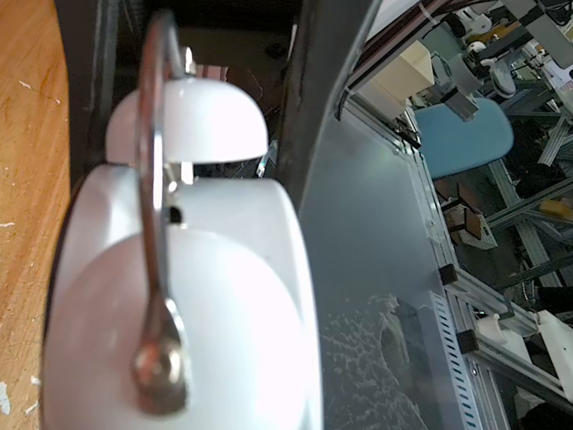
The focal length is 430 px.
depth check: the surface at column 401, row 370 vs the surface at column 413, row 212, which is farther
Answer:
the surface at column 413, row 212
What is the distance between the camera and the surface at column 514, row 376? A rough figure will do.
Answer:
~777 millimetres
Any idea how far the surface at column 139, row 240 is from the surface at column 412, row 190? A rough figure will do.
Answer:
~863 millimetres
what depth is the surface at column 8, row 423 at
A rough figure will do.
Answer:
~250 millimetres
Please compare the surface at column 534, row 384 and the surface at column 139, row 240 and say which is nearer to the camera.
Answer:
the surface at column 139, row 240
What is the true 3D distance from the surface at column 413, row 212 to the surface at column 8, row 423? A rough figure will do.
Answer:
~727 millimetres
What's the distance to the surface at column 412, row 190 from the camera position? A rough figure will do.
Answer:
~891 millimetres
